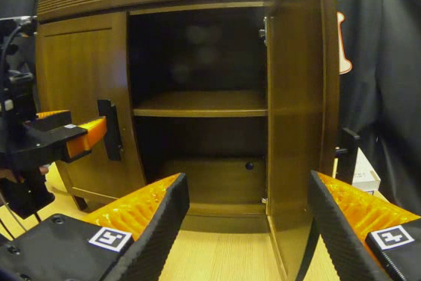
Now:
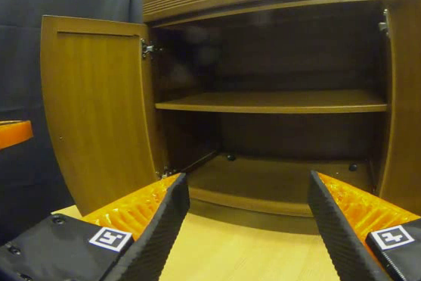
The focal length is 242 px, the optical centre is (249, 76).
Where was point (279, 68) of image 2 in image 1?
[171, 68]
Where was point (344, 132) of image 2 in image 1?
[237, 130]
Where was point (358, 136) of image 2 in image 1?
[253, 137]
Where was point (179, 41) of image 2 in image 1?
hidden
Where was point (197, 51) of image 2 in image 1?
hidden
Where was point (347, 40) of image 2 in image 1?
[239, 41]
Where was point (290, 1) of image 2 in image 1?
[173, 5]
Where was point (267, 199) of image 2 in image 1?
hidden
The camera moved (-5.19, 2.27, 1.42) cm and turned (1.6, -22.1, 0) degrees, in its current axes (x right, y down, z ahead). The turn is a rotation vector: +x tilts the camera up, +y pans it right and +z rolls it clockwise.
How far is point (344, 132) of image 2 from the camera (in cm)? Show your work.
Same point in image 1: (237, 130)
Lens distortion: too large to triangulate
Depth: about 77.6 cm
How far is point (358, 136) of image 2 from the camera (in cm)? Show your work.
Same point in image 1: (253, 137)
Lens distortion: too large to triangulate
Depth: about 75.4 cm
